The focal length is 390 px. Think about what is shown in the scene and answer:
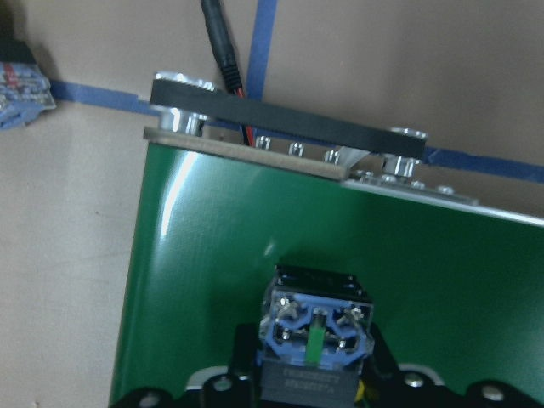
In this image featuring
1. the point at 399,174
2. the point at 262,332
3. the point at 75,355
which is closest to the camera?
the point at 262,332

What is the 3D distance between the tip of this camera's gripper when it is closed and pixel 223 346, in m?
0.033

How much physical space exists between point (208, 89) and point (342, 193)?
0.212 feet

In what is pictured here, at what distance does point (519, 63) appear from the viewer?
218mm

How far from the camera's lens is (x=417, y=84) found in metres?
0.218

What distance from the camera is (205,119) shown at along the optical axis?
153mm

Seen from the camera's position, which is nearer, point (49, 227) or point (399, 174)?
point (399, 174)

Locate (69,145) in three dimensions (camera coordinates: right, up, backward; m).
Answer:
(-0.114, 0.033, -0.219)

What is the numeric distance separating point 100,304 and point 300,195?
15.3 centimetres

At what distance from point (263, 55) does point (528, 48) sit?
0.481ft

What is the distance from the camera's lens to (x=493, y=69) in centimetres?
21.8

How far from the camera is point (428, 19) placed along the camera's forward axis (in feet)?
0.698

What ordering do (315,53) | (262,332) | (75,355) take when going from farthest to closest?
(75,355)
(315,53)
(262,332)

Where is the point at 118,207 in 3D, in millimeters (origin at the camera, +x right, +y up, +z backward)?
(-89, -1, -225)

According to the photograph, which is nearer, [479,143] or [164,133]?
[164,133]

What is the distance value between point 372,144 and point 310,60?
0.228 feet

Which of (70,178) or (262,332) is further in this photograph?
(70,178)

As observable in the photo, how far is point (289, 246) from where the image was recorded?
0.156 m

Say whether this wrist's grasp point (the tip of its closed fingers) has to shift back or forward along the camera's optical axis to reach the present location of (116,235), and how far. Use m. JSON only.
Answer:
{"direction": "forward", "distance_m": 0.068}

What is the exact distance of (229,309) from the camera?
15.9 cm

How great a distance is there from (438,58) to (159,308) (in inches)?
7.55

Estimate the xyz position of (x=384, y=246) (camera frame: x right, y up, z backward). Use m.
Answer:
(0.044, -0.017, -0.157)

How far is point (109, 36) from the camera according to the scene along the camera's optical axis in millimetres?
210

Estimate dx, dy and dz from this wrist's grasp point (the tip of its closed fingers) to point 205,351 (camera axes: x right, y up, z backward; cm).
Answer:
(-4.1, -0.2, -0.1)

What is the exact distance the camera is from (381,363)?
0.409 feet

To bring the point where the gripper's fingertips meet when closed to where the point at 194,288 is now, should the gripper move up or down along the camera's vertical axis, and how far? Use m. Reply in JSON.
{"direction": "up", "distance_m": 0.024}

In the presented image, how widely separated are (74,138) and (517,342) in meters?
0.240
